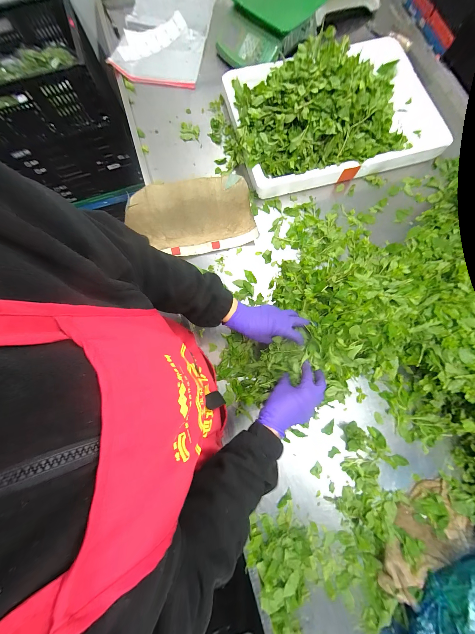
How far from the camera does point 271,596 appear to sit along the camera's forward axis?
42.1 centimetres

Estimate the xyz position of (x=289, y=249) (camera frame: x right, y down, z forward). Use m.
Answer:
(0.153, -0.199, 0.623)

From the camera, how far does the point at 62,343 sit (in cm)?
15.2

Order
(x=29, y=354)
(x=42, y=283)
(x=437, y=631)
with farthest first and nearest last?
(x=437, y=631), (x=42, y=283), (x=29, y=354)

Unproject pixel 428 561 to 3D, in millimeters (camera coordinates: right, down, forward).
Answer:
(375, 481, 419)

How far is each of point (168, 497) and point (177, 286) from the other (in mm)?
278

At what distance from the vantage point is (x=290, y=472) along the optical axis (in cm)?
49.6

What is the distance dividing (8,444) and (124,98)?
3.285ft

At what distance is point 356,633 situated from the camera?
42.8 centimetres

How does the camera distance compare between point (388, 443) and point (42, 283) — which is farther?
point (388, 443)

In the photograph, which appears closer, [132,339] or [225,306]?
[132,339]

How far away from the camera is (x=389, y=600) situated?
16.89 inches

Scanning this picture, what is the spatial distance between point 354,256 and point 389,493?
583 mm

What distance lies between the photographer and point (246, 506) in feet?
1.011

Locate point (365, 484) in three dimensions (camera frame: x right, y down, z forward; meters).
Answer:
(0.293, 0.383, 0.486)

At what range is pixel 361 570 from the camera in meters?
0.453

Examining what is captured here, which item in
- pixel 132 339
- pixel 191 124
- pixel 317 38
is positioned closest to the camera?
pixel 132 339

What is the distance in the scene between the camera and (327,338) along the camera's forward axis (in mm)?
475

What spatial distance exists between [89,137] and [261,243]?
0.881 metres

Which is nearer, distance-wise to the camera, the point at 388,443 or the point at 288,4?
the point at 388,443

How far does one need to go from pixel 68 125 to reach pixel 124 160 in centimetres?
21.2

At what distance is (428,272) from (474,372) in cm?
26.7

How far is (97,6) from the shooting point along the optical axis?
75.2cm
